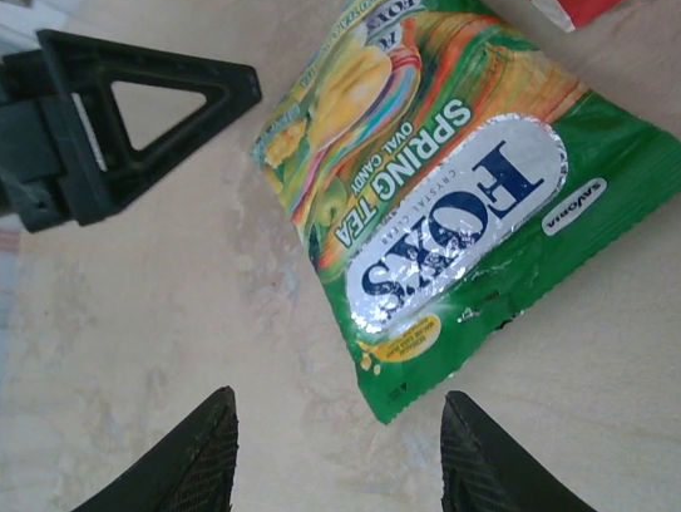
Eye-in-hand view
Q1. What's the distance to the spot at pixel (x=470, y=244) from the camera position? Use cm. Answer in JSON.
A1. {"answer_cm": 17.1}

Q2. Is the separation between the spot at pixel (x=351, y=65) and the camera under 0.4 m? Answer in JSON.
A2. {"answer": true}

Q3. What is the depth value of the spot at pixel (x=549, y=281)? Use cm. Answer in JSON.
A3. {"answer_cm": 15.6}

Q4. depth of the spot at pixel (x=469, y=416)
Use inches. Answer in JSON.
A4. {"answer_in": 3.2}

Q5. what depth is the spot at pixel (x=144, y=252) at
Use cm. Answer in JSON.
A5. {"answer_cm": 38.3}

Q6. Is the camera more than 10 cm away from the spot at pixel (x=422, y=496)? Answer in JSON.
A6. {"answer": true}

